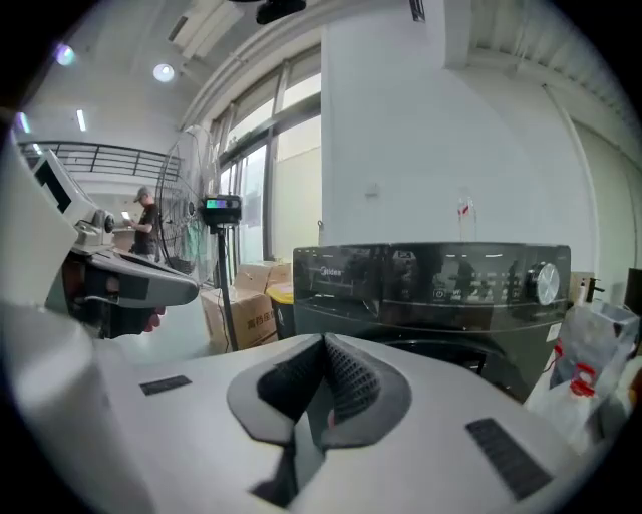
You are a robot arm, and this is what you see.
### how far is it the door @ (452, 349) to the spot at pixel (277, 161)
237.9 cm

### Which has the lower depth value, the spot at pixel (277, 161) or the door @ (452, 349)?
the door @ (452, 349)

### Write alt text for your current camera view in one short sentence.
A fisheye view from a robot's gripper facing a glossy black appliance in a bright white room, with a person in a cap standing in the background.

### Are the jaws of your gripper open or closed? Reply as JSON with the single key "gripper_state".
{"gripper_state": "open"}

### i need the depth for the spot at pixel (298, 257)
36.1 cm

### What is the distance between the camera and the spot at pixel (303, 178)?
165.2 cm

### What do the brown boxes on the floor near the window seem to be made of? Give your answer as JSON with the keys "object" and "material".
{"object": "brown boxes", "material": "cardboard"}

